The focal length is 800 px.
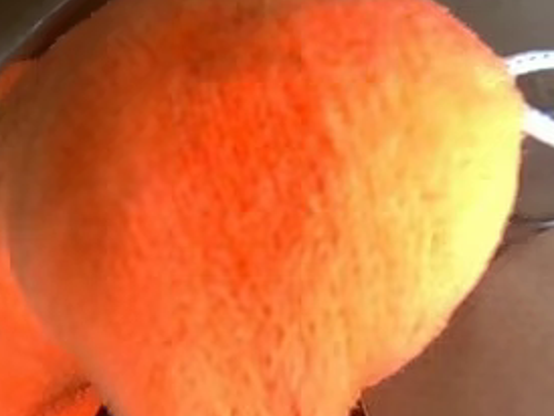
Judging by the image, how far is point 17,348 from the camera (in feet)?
0.33

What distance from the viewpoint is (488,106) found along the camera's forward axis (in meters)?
0.07

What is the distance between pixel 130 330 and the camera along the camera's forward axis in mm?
62

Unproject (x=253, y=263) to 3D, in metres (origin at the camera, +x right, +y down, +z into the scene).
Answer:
(-0.002, 0.004, 0.062)

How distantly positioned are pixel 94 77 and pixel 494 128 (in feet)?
0.12

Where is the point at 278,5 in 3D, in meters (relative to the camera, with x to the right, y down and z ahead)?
(0.000, -0.017, 0.072)

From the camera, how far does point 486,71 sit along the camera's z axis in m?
0.07

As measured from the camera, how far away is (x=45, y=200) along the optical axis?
0.231 feet

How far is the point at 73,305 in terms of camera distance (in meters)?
0.07

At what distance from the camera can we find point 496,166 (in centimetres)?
7.2

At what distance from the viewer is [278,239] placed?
0.205 feet

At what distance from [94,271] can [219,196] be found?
1.2 cm

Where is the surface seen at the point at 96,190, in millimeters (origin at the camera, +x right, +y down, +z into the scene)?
(-15, -1, 66)

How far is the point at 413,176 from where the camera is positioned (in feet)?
0.22

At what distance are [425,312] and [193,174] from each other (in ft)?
0.07
